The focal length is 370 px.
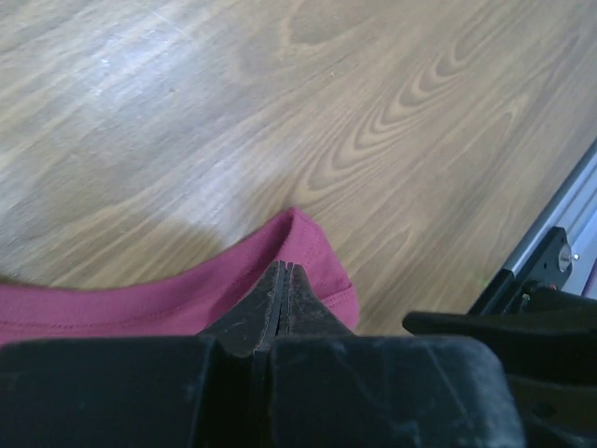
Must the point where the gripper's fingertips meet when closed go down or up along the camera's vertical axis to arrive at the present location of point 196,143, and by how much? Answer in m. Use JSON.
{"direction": "up", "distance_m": 0.055}

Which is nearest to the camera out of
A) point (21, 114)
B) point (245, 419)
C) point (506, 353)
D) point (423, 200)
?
point (245, 419)

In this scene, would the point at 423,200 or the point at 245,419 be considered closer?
the point at 245,419

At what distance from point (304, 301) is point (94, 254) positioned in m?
0.099

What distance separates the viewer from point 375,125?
22.2cm

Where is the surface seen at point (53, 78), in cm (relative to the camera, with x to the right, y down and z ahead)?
(-9.0, -5.5, 13.2)

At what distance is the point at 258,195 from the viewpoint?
18.6cm

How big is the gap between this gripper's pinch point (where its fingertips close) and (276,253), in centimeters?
4.1

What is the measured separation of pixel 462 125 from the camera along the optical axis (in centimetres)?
27.0

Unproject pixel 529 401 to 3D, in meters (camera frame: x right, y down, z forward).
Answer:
(0.092, 0.070, 0.146)

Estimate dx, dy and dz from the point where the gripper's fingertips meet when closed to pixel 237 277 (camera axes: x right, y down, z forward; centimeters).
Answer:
(-2.6, 0.8, 3.1)

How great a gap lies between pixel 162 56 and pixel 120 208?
0.216 feet

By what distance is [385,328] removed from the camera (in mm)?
257

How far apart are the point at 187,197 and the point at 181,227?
0.046ft

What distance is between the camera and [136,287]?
0.158 m

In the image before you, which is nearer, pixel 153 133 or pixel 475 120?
pixel 153 133

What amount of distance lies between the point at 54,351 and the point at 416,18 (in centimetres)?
26.0

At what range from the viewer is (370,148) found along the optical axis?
0.732 feet

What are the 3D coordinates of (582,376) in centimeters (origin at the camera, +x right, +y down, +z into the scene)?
(13.1, 6.9, 16.8)

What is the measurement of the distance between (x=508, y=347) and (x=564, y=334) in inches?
1.06

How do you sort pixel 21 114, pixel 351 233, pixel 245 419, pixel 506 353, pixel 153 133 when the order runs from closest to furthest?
pixel 245 419 < pixel 21 114 < pixel 153 133 < pixel 506 353 < pixel 351 233

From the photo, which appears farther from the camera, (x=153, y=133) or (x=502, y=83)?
(x=502, y=83)

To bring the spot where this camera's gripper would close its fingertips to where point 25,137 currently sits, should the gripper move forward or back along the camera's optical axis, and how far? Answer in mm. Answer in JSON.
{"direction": "back", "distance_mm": 19}

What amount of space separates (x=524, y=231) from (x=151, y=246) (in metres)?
0.339

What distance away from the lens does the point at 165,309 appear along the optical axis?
0.164 meters

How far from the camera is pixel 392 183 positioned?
0.780 ft

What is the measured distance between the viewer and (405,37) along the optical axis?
225 mm
